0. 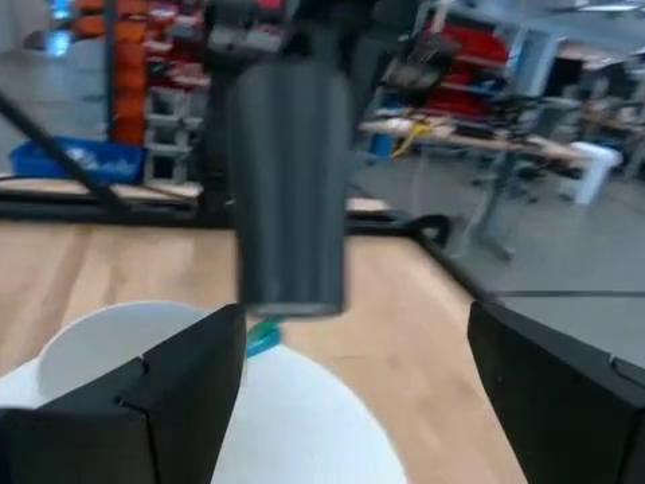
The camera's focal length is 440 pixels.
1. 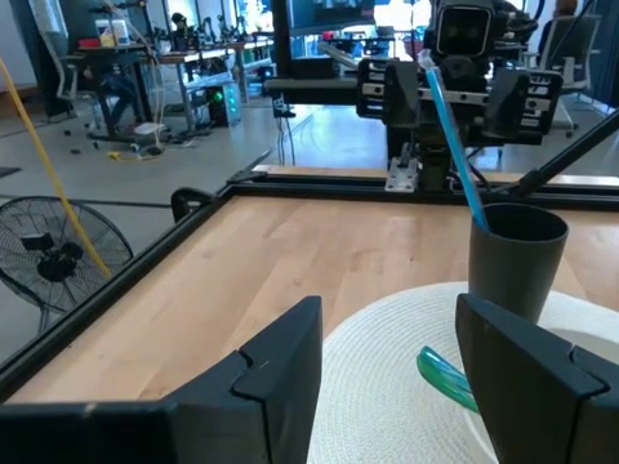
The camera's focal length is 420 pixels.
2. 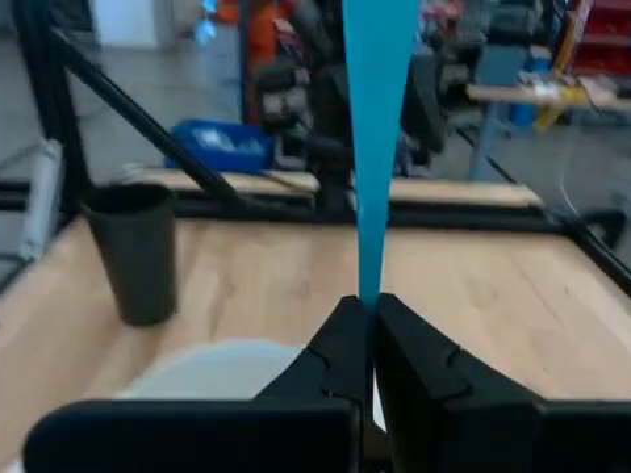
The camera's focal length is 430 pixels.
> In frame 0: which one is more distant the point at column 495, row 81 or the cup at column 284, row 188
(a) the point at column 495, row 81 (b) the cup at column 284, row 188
a
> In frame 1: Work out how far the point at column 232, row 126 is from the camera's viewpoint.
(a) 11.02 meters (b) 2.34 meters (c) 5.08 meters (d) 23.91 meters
c
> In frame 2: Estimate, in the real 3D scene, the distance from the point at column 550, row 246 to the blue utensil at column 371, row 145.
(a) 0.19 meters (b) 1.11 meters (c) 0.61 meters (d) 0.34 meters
c
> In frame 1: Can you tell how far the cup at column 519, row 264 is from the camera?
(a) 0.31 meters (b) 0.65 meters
a
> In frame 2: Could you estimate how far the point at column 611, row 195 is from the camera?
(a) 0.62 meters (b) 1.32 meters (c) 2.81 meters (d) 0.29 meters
c
